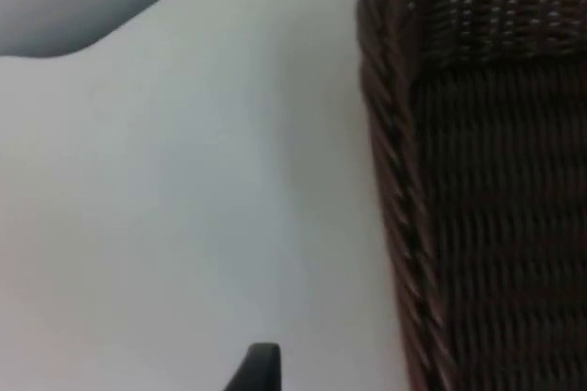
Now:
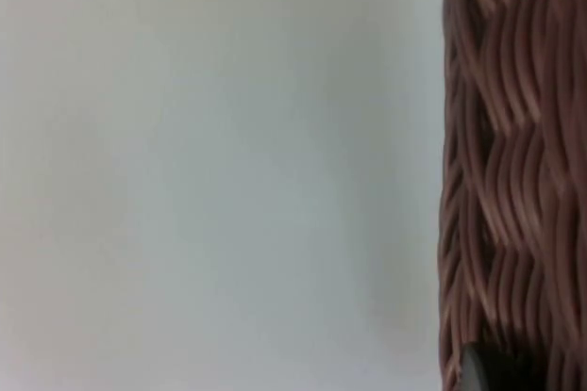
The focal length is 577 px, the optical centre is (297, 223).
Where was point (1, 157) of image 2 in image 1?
[3, 295]
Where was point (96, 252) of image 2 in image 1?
[116, 369]
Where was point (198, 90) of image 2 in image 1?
[183, 169]
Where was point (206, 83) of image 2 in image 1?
[189, 159]
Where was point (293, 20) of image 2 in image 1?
[266, 64]
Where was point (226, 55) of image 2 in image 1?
[204, 123]
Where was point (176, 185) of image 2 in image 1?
[182, 275]
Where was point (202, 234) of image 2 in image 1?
[222, 320]
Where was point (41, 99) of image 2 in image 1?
[29, 226]
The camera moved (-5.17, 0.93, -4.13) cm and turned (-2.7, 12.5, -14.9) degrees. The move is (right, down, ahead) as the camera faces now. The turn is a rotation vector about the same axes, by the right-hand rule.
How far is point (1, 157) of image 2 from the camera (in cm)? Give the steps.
Same point in image 1: (3, 295)
Lens distortion: small
Corrected for the turn = (3, 295) rotated by (2.7, -12.5, 14.9) degrees = (-184, 169)
Parallax in x = -184 - 1 = -185 px
Pixels from centre = -184 - 297 = -481 px
Depth = (focal length × move right - pixels from centre × move ahead) / parallax = (577 × (-5.17) - (-481) × (-4.13)) / (-185) = (-2983.09 - 1986.53) / (-185) = -4969.62 / (-185) = 26.9 cm
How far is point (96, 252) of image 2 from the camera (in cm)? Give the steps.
Same point in image 1: (116, 369)
Lens distortion: small
Corrected for the turn = (116, 369) rotated by (2.7, -12.5, 14.9) degrees = (-64, 281)
Parallax in x = -64 - 96 = -160 px
Pixels from centre = -64 - 297 = -361 px
Depth = (focal length × move right - pixels from centre × move ahead) / parallax = (577 × (-5.17) - (-361) × (-4.13)) / (-160) = (-2983.09 - 1490.93) / (-160) = -4474.02 / (-160) = 28.0 cm
